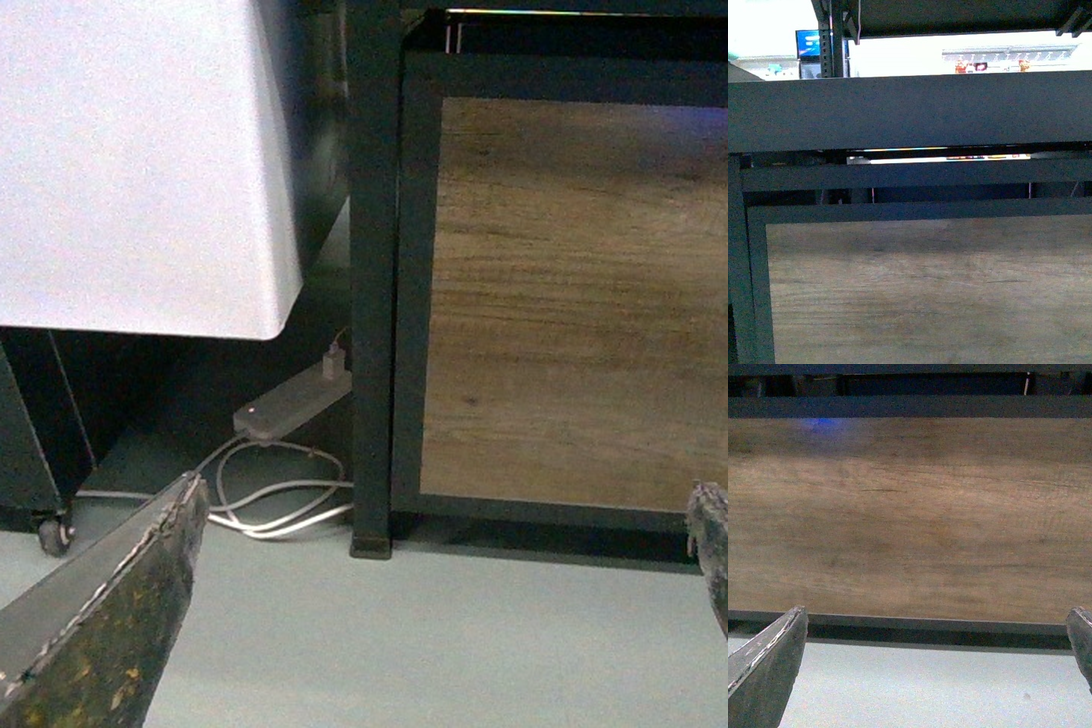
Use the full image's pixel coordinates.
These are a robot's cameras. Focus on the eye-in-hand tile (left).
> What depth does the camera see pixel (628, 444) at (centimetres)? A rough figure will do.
57 centimetres
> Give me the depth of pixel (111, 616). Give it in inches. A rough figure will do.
3 inches
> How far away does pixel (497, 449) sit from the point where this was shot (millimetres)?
602 millimetres
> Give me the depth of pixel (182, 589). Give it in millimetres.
92 millimetres
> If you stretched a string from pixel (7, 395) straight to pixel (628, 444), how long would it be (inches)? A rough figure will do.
26 inches
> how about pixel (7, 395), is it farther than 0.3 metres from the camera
yes
